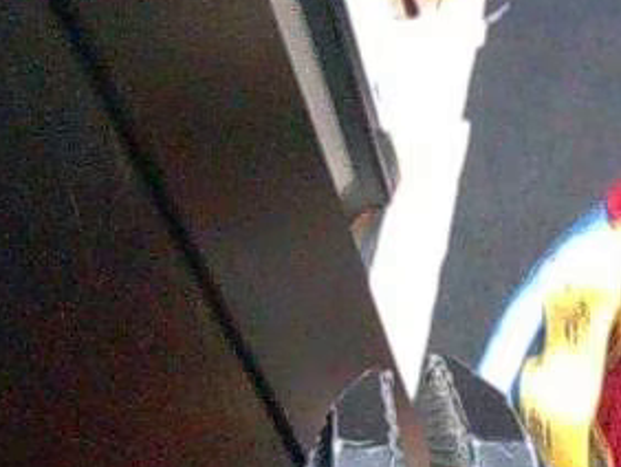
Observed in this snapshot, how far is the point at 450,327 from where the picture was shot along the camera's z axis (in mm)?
1058

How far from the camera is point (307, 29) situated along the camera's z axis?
110.4cm

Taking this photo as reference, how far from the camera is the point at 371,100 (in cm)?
121.2

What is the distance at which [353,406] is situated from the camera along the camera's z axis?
0.095 metres

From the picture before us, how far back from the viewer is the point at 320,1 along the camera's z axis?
1.102 metres

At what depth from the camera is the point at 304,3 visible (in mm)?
1090

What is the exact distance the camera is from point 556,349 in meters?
0.312

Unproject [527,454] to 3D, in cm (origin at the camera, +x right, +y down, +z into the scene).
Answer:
(2.1, 2.1, 8.6)

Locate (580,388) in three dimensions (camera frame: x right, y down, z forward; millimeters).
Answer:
(89, 51, 295)

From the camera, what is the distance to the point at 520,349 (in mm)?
320

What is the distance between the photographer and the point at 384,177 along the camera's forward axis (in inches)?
49.35
